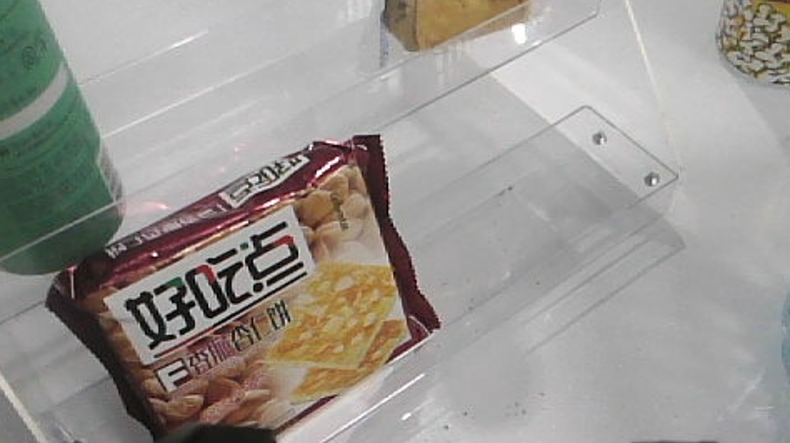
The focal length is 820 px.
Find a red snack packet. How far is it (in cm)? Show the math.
Location: (255, 303)
Edges: (114, 378), (397, 233)
Size in the image = √((397 − 114)² + (378 − 233)²) = 318 px
Real size ≈ 13.4 cm
Distance = focal length × real size / size in the image = 820 × 13.4 / 318 = 34.6 cm
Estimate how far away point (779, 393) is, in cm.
42.6
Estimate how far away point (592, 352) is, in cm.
43.9
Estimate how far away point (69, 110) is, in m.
0.302
